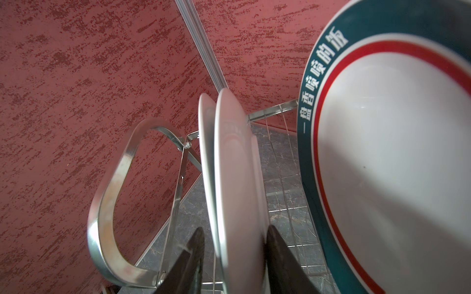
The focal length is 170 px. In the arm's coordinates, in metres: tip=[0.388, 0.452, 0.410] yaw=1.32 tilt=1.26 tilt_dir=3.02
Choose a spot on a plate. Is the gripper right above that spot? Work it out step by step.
Plate: at (385, 108)
Going straight down, the gripper lands at: (230, 237)
Gap right in the picture ≈ 0.106 m
Gap up in the picture ≈ 0.055 m
Picture right, in the arm's axes = (cos(yaw), sin(yaw)) = (cos(1.32), sin(1.32)) = (0.248, 0.969)
Picture up, in the arm's axes = (-sin(yaw), cos(yaw)) = (-0.969, 0.248)
Move = gap right · picture right + gap up · picture up = 0.106 · (0.248, 0.969) + 0.055 · (-0.969, 0.248) = (-0.027, 0.116) m
Target = tip + move = (0.388, 0.452) + (-0.027, 0.116) = (0.361, 0.568) m
Distance to move = √((-0.027)² + 0.116²) = 0.119 m
Lined up (within 0.02 m)? 0.119 ≥ 0.02, so no
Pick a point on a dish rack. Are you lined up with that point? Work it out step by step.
Dish rack: at (123, 274)
Going straight down, the gripper lands at: (230, 237)
Gap right in the picture ≈ -0.098 m
Gap up in the picture ≈ -0.008 m
Picture right, in the arm's axes = (cos(yaw), sin(yaw)) = (cos(1.32), sin(1.32)) = (0.248, 0.969)
Picture up, in the arm's axes = (-sin(yaw), cos(yaw)) = (-0.969, 0.248)
Move = gap right · picture right + gap up · picture up = -0.098 · (0.248, 0.969) + (-0.008) · (-0.969, 0.248) = (-0.017, -0.097) m
Target = tip + move = (0.388, 0.452) + (-0.017, -0.097) = (0.371, 0.355) m
Distance to move = √((-0.017)² + (-0.097)²) = 0.098 m
Lined up (within 0.02 m)? 0.098 ≥ 0.02, so no
